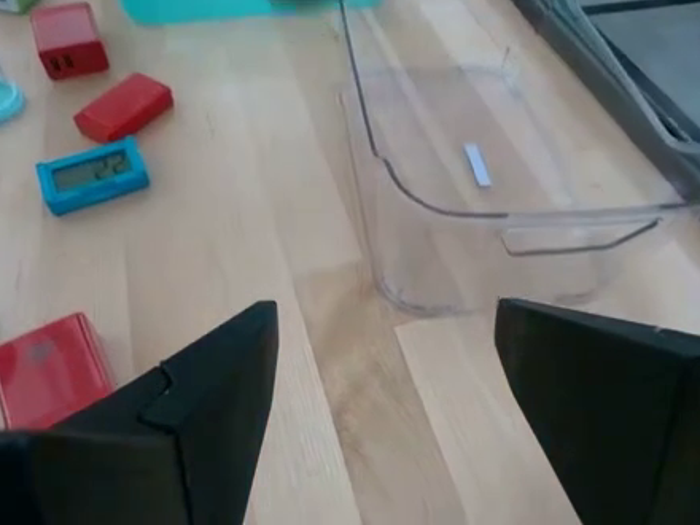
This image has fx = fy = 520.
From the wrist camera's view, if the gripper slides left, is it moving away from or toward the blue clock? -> Toward
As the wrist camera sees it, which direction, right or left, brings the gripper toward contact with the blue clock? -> Left
